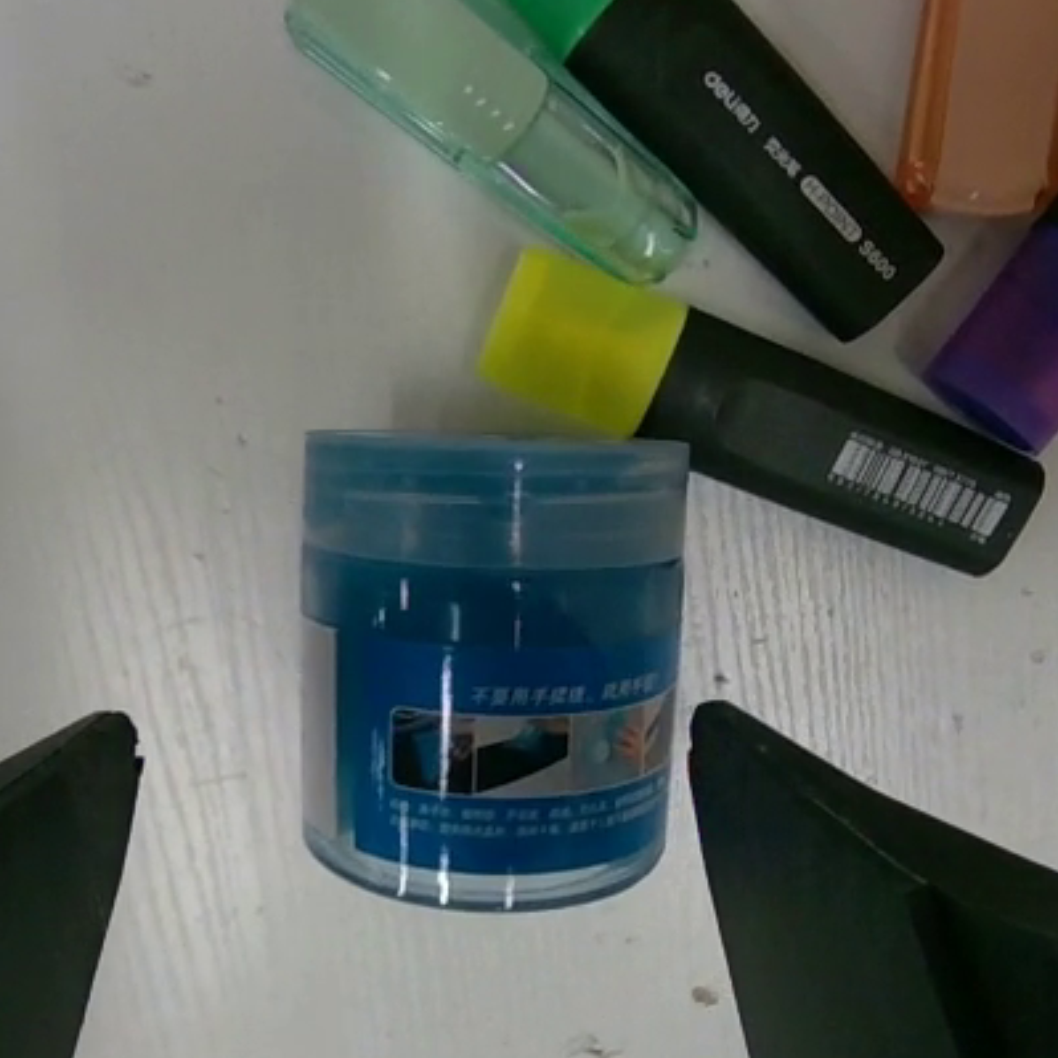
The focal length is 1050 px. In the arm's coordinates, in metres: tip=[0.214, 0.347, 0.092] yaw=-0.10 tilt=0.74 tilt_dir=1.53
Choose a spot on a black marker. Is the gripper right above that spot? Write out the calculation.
Black marker: at (592, 348)
Where the gripper would land: (412, 727)
Gap right in the picture ~ 0.029 m
Gap up in the picture ~ 0.057 m
Picture right, in the arm's axes = (cos(yaw), sin(yaw)) = (cos(-0.10), sin(-0.10)) = (0.995, -0.100)
Picture up, in the arm's axes = (-sin(yaw), cos(yaw)) = (0.100, 0.995)
Move = gap right * picture right + gap up * picture up = 0.029 * (0.995, -0.100) + 0.057 * (0.100, 0.995) = (0.035, 0.054) m
Goal = tip + move = (0.214, 0.347) + (0.035, 0.054) = (0.249, 0.401) m
Length of the move = sqrt(0.035**2 + 0.054**2) = 0.064 m
Lined up (within 0.02 m)? 0.064 >= 0.02, so no
